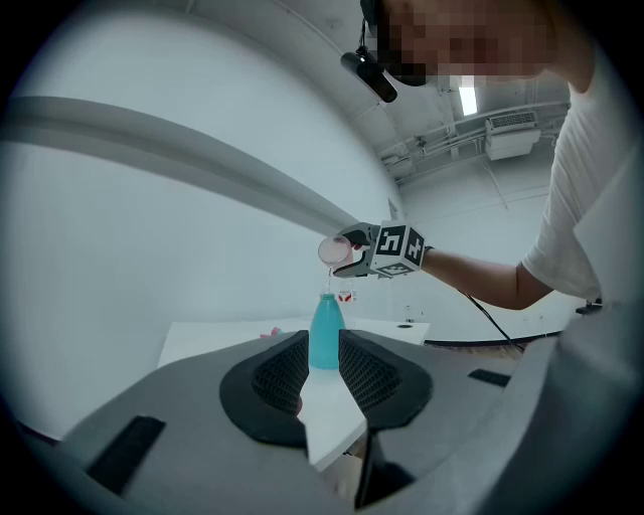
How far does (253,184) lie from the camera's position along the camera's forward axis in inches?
29.42

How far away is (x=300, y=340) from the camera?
9.8 cm

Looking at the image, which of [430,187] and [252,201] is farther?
[430,187]

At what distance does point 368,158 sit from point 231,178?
5.813ft

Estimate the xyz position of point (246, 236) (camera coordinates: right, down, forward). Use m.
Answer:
(-0.368, -0.102, 0.691)

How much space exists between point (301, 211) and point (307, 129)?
0.633 metres

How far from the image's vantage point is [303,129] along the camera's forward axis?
87.9cm

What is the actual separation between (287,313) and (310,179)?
2.586 ft

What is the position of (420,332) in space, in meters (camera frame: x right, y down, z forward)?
(0.336, 0.256, 0.438)

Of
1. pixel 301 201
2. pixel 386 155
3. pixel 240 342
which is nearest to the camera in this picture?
pixel 240 342

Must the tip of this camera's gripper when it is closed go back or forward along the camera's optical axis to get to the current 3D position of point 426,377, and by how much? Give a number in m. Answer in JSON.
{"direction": "back", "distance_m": 0.061}

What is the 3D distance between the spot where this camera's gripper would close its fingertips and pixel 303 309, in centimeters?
81.0

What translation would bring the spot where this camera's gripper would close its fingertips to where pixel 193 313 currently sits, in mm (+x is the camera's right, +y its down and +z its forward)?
(-515, 167, 369)

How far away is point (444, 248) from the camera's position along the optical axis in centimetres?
208.1

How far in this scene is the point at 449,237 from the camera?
6.734 feet

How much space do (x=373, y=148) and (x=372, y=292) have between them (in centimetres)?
219.8

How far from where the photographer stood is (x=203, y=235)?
0.550m

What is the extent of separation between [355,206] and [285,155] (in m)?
0.695

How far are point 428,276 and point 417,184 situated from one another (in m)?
1.795

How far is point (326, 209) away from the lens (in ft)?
3.461

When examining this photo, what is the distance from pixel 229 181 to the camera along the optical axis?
2.145 ft

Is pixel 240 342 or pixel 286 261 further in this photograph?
pixel 286 261

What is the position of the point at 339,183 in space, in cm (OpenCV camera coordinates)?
(13.6, -57.1, 109.3)

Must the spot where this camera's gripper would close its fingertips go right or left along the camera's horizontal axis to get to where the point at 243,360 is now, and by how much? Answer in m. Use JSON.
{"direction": "left", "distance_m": 0.050}

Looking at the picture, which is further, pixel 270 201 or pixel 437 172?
pixel 437 172

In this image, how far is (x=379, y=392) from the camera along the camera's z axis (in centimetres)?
6.6

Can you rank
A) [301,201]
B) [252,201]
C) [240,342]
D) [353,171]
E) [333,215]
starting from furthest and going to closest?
1. [353,171]
2. [333,215]
3. [301,201]
4. [252,201]
5. [240,342]
